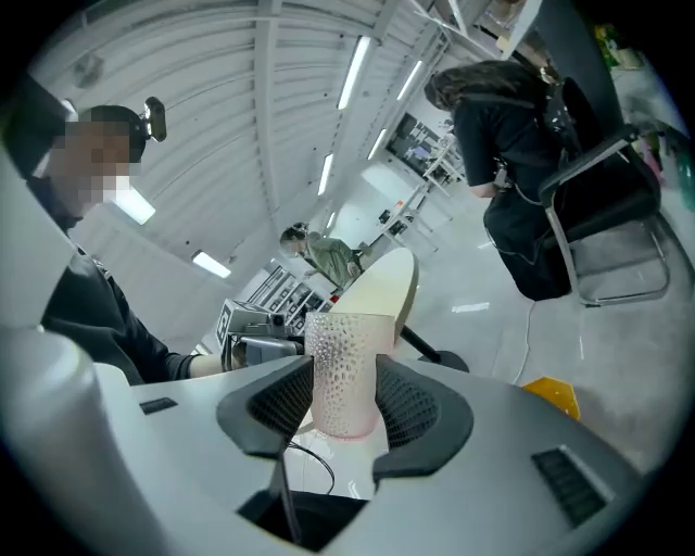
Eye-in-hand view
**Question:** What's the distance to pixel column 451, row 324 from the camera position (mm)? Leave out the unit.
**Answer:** 1085

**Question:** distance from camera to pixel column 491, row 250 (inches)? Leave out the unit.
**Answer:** 46.5

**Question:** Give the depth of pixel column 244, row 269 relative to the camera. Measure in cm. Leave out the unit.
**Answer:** 405.8

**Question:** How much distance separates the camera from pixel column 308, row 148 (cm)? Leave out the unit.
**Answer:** 280.2

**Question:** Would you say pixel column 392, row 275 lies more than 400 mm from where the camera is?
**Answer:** yes

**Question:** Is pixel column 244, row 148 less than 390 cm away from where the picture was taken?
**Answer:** yes

